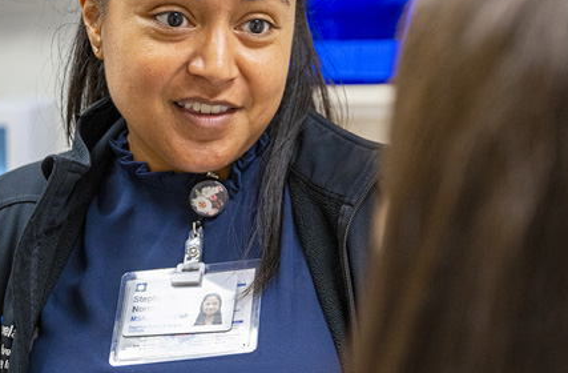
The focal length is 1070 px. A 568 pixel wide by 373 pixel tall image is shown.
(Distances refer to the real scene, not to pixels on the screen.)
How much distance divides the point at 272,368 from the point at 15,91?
2152 mm

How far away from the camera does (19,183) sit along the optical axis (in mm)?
1408

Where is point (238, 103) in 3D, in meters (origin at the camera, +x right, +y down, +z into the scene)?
(-0.06, -0.10, 1.33)

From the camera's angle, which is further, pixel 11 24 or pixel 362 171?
pixel 11 24

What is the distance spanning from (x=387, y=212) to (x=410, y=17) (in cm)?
11

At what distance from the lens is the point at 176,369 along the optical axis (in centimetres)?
126

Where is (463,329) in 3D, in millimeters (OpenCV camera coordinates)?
(88, 70, 520)

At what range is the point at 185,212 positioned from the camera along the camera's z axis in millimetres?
1386

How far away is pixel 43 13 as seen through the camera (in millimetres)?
3112

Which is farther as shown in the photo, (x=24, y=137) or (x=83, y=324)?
(x=24, y=137)

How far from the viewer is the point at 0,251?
1.34 meters

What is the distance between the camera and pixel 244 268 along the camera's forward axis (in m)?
1.34

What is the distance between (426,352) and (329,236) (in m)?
0.79

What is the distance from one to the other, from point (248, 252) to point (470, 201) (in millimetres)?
834

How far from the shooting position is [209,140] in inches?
52.9

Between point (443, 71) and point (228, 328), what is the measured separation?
2.62 feet

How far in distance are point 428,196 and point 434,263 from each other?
0.12 ft

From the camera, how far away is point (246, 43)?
1342 millimetres

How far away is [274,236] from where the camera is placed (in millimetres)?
1323

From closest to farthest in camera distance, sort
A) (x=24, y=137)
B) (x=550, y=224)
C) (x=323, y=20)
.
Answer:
(x=550, y=224) < (x=323, y=20) < (x=24, y=137)

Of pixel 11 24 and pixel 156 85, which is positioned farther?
pixel 11 24

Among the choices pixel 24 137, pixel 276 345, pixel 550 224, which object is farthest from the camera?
pixel 24 137

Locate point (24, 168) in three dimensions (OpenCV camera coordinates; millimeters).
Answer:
(-343, -23, 1436)
